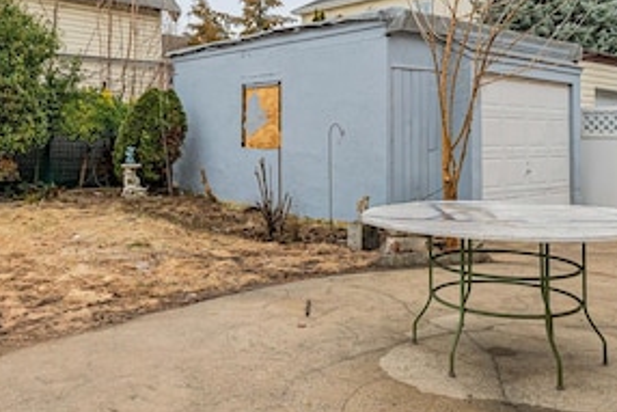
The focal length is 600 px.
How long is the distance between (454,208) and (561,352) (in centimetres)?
89

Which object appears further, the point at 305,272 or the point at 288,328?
the point at 305,272

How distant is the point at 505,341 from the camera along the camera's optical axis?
330cm

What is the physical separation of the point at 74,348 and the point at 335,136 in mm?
3922

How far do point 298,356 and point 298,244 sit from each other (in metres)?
2.99

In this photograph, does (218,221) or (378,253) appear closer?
(378,253)

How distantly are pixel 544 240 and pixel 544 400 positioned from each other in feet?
2.28

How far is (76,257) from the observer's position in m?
5.40

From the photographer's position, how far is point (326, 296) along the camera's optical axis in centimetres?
422

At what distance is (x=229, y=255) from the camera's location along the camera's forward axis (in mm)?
5570

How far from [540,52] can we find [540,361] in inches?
199

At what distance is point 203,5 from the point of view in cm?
1784

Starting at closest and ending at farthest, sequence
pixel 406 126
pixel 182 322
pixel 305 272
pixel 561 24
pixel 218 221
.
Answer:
pixel 182 322 → pixel 305 272 → pixel 406 126 → pixel 218 221 → pixel 561 24

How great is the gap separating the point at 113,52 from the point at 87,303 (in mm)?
11002

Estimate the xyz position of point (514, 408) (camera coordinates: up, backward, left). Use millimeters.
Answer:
(-779, -2517, -813)

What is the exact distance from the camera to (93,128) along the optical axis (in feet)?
31.3

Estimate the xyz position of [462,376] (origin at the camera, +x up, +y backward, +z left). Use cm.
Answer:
(-74, -284, -69)

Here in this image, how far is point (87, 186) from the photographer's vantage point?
1060cm

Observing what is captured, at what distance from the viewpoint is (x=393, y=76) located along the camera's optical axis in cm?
597

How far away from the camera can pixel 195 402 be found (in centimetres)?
260

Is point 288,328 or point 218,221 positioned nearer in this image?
point 288,328

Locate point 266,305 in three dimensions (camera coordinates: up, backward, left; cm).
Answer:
(-62, -403, 27)

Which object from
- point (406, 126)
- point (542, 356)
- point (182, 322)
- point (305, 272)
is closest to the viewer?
point (542, 356)
